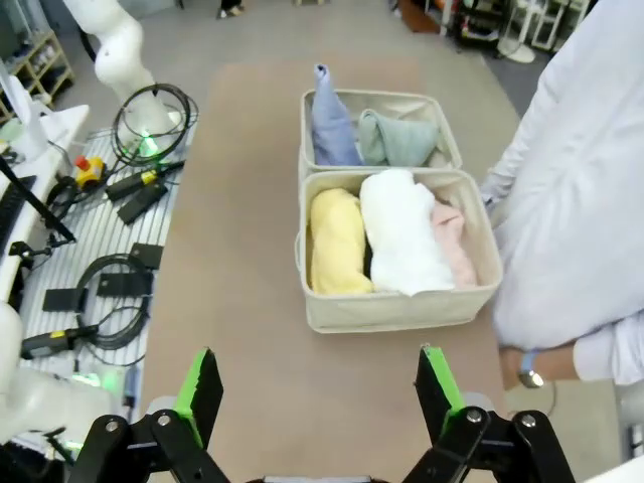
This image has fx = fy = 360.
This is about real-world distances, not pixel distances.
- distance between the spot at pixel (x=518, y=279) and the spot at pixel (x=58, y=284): 106 centimeters
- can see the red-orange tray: no
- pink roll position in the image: (x=455, y=245)
